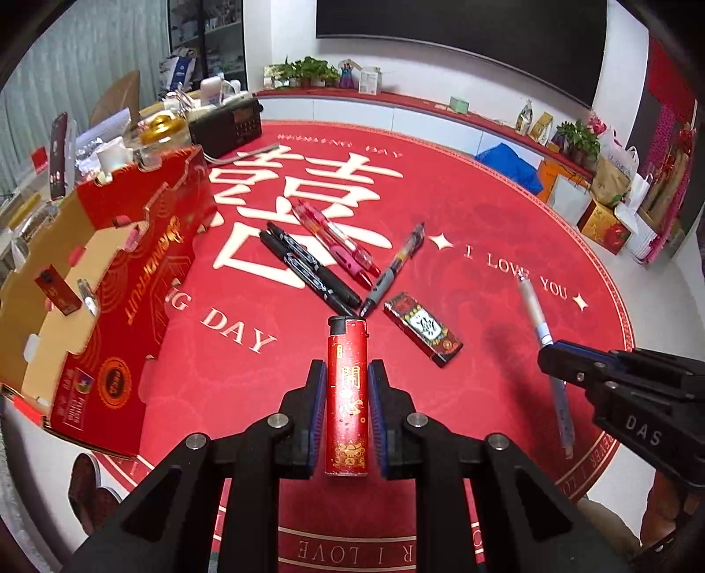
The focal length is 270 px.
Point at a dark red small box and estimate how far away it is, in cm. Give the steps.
Position in the image: (423, 329)
Edges: (391, 297), (453, 356)
Apparent size = sqrt((453 - 391)^2 + (356 - 297)^2) = 86 px
True size: about 6.6 cm
Distance from the camera = focal length * true size / apparent size = 270 * 6.6 / 86 = 20.7 cm
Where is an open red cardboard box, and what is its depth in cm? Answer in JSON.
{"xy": [119, 282], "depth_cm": 13.2}
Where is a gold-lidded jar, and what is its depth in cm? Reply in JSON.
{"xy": [161, 128], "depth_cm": 31.0}
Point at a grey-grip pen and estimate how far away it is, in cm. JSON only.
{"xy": [392, 269], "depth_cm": 23.3}
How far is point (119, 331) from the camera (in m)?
0.132
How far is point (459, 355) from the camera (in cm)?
19.4
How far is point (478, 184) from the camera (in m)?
0.373
